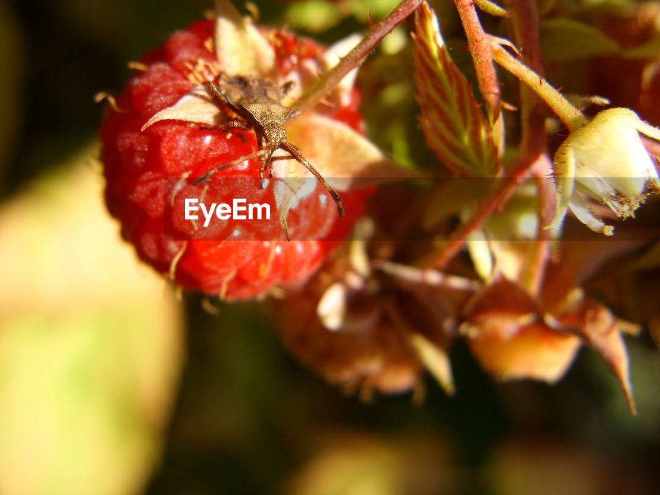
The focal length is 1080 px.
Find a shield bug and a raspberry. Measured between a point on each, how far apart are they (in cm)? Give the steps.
Shield bug: pixel (262, 121), depth ≈ 7.2 cm
Raspberry: pixel (198, 151), depth ≈ 7.5 cm
Offset across the image ≈ 0.5 cm
Depth offset = 7.5 − 7.2 = 0.3 cm
Distance = √(offset across the image² + depth offset²) = √(0.5² + 0.3²) = 0.6 cm
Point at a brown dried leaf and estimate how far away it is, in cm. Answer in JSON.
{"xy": [450, 105], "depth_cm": 7.4}
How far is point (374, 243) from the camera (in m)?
0.090
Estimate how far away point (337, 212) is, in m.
0.079
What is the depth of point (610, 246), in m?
0.083
